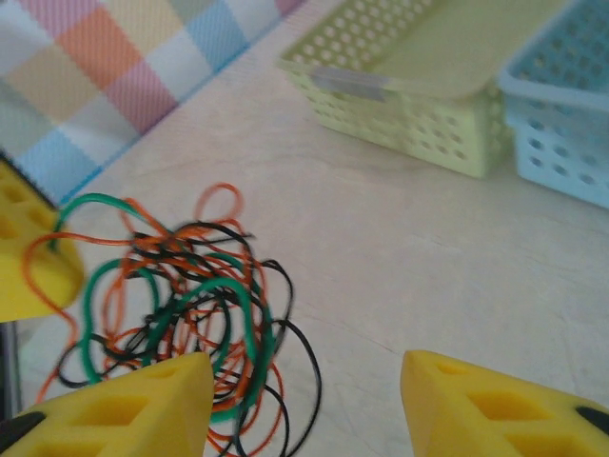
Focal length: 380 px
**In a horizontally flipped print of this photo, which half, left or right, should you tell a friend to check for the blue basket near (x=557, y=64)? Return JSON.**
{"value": "left"}

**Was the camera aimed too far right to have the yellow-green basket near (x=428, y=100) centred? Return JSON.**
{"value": "no"}

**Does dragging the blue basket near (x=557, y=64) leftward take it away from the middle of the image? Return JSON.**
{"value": "no"}

